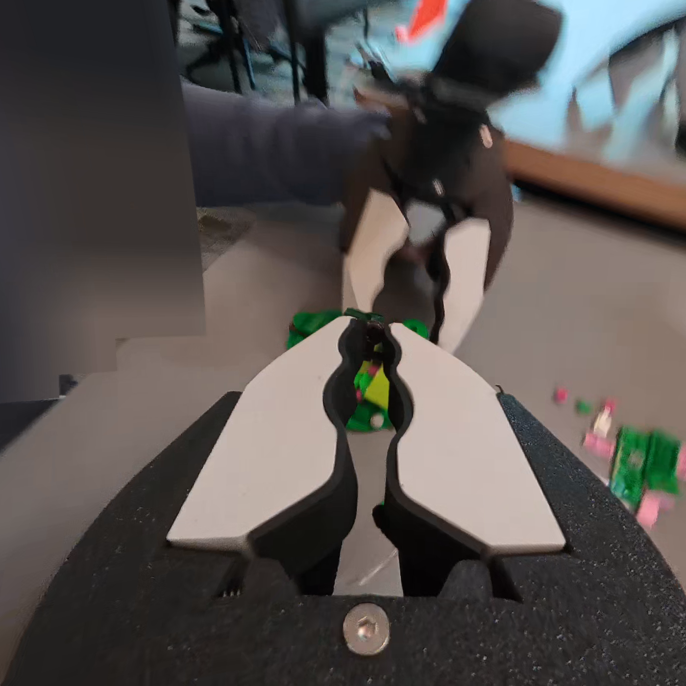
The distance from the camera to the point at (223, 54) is 241.8 cm.
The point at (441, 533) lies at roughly 6.3 cm from the camera.
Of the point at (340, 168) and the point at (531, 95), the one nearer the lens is the point at (340, 168).
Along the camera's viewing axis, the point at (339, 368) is 10.2 cm out.
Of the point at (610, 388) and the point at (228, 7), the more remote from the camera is the point at (228, 7).
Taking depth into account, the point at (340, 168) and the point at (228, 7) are 206.9 cm apart.
